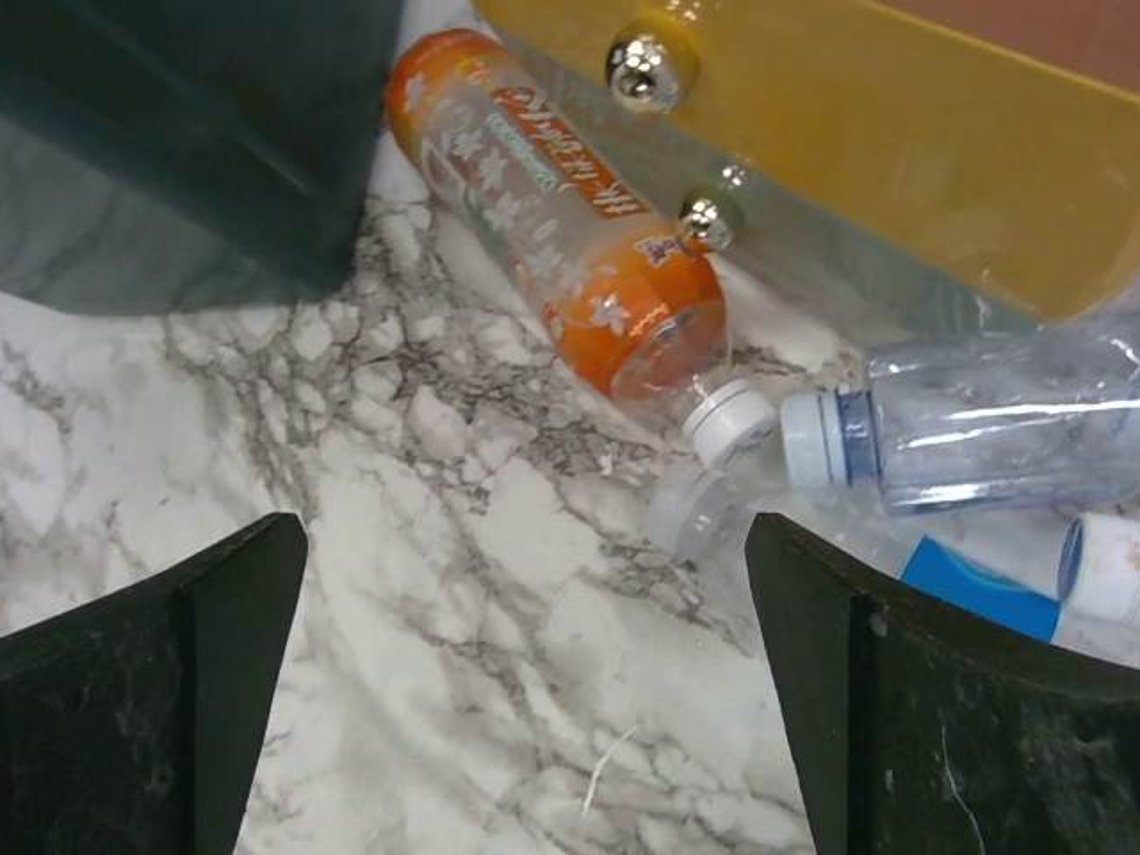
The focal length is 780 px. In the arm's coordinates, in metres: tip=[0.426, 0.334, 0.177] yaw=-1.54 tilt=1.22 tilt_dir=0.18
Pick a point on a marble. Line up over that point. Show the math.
Marble: pixel (526, 702)
Going straight down, the gripper lands at: (693, 603)
Offset right in the picture ≈ -0.069 m
Offset up in the picture ≈ -0.035 m
Picture right, in the arm's axes = (cos(yaw), sin(yaw)) = (cos(-1.54), sin(-1.54)) = (0.031, -1.000)
Picture up, in the arm's axes = (-sin(yaw), cos(yaw)) = (1.000, 0.031)
Move = offset right · picture right + offset up · picture up = -0.069 · (0.031, -1.000) + (-0.035) · (1.000, 0.031) = (-0.037, 0.068) m
Goal = tip + move = (0.426, 0.334) + (-0.037, 0.068) = (0.389, 0.402) m
Distance to move = √((-0.037)² + 0.068²) = 0.077 m
Lined up before moving (within 0.02 m)? 0.077 ≥ 0.02, so no
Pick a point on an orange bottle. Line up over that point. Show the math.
Orange bottle: pixel (620, 285)
Going straight down, the gripper lands at: (693, 603)
Offset right in the picture ≈ -0.004 m
Offset up in the picture ≈ 0.099 m
Picture right, in the arm's axes = (cos(yaw), sin(yaw)) = (cos(-1.54), sin(-1.54)) = (0.031, -1.000)
Picture up, in the arm's axes = (-sin(yaw), cos(yaw)) = (1.000, 0.031)
Move = offset right · picture right + offset up · picture up = -0.004 · (0.031, -1.000) + 0.099 · (1.000, 0.031) = (0.099, 0.007) m
Goal = tip + move = (0.426, 0.334) + (0.099, 0.007) = (0.525, 0.341) m
Distance to move = √(0.099² + 0.007²) = 0.099 m
Lined up before moving (within 0.02 m)? 0.099 ≥ 0.02, so no
